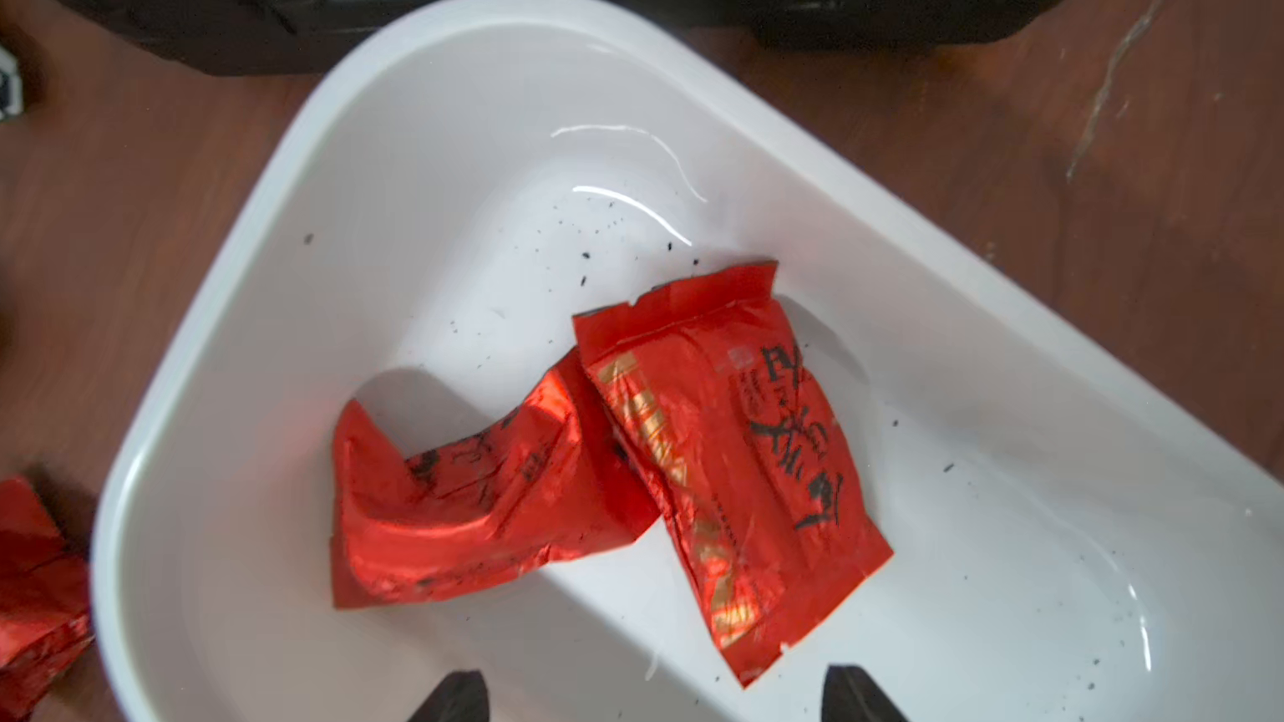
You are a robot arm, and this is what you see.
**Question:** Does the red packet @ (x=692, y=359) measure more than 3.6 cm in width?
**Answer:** Yes.

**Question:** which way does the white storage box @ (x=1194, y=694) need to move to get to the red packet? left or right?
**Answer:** left

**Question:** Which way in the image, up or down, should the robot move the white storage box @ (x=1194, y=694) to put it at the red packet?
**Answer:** up

